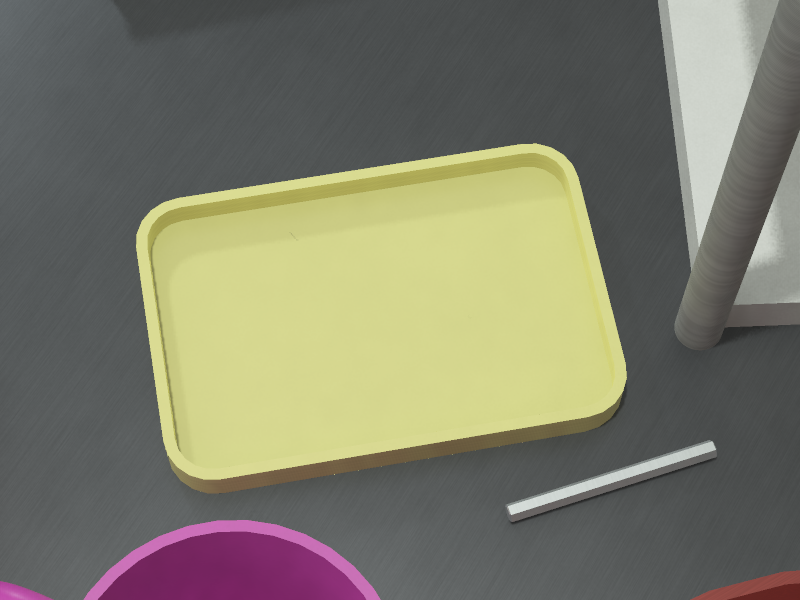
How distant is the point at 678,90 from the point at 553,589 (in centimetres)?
16.5

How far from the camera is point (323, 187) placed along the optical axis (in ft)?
1.98

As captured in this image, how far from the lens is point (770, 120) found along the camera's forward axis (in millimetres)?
468

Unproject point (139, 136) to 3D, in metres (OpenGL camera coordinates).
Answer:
(-0.084, 0.053, -0.621)

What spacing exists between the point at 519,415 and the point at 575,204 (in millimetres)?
70

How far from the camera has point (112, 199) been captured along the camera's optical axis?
0.61 meters

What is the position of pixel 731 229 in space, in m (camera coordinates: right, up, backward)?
(0.089, 0.019, -0.520)

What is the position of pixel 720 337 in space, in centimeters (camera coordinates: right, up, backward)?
(9.8, -1.1, -59.0)

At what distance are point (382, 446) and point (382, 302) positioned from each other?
5.1 centimetres

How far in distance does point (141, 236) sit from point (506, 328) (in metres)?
0.12

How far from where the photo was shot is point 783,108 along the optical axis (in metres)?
0.46

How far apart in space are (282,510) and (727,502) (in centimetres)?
13.1

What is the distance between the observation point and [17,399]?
582 mm

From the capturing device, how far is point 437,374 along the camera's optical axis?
0.58 meters

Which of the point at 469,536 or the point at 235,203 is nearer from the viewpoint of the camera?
the point at 469,536

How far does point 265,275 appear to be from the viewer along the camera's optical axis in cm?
59.7

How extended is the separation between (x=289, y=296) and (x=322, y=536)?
0.08m

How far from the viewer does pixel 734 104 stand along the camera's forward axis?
609 millimetres

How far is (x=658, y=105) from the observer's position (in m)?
0.63
